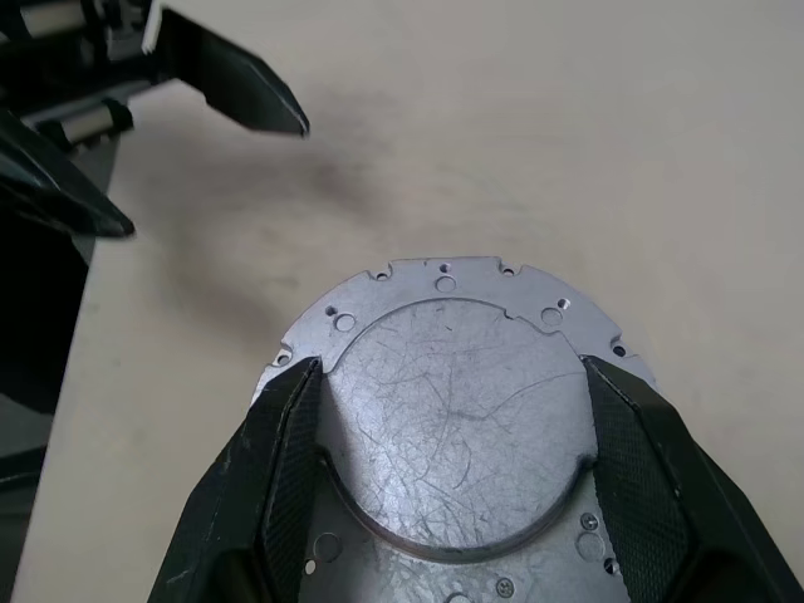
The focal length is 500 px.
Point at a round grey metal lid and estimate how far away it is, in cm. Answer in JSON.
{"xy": [456, 432], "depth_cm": 9.5}
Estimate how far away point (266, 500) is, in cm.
6.7
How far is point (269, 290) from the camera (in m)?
0.216
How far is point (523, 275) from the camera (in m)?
0.117
